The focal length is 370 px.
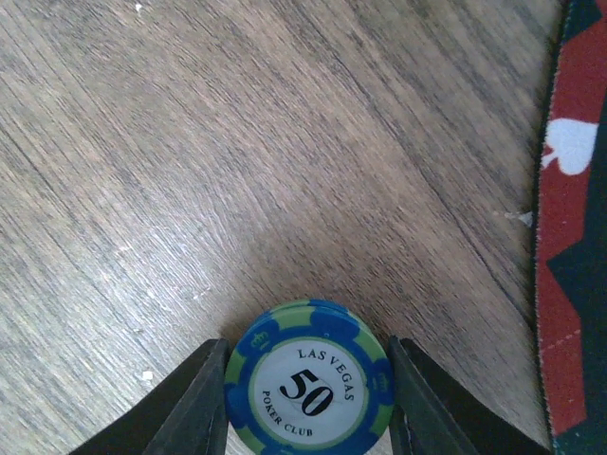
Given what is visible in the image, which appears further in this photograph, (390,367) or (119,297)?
(119,297)

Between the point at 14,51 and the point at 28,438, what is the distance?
0.102 m

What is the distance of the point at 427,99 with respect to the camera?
0.301ft

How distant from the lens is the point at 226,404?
6.1 centimetres

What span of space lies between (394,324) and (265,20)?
0.084 m

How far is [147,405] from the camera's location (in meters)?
0.060

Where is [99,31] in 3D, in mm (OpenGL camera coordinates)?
(-50, 48, -90)

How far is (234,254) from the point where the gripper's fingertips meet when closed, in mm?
33

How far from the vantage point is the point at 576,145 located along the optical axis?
9.0 centimetres

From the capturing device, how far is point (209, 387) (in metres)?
0.070

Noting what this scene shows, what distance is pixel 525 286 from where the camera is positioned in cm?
9.7

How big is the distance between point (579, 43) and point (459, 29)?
2.8 cm

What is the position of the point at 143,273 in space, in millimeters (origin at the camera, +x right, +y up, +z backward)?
(-41, -12, -96)

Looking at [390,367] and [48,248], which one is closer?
[390,367]

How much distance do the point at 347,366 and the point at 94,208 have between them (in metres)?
0.074

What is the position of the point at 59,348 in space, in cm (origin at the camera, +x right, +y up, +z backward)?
(-6.5, -3.3, -9.8)

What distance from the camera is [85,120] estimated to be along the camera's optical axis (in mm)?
92

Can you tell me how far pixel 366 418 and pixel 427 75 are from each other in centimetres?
8.2

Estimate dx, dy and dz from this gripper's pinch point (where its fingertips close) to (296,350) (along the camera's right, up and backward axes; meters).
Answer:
(-0.003, 0.008, 0.015)

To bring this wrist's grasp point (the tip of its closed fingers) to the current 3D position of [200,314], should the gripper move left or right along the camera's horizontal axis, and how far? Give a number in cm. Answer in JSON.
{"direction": "left", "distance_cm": 2.8}

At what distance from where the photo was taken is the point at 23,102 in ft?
0.301

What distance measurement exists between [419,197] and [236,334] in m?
0.059

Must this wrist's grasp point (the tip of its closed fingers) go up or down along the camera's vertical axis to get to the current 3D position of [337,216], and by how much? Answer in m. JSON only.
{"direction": "up", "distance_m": 0.037}

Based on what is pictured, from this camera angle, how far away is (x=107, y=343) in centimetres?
9.8
